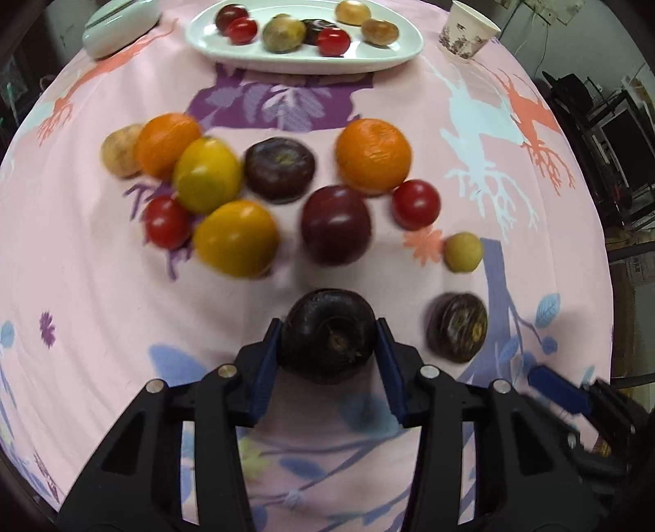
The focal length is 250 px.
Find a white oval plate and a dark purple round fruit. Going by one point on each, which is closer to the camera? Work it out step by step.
White oval plate: pixel (283, 65), depth ≈ 14.3 cm
Dark purple round fruit: pixel (335, 218), depth ≈ 11.3 cm
Comparison: 11.3 < 14.3
Answer: dark purple round fruit
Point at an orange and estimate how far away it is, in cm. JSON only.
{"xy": [371, 150], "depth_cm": 12.4}
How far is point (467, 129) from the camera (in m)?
0.186
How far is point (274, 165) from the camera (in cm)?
12.6
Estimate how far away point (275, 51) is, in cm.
16.9
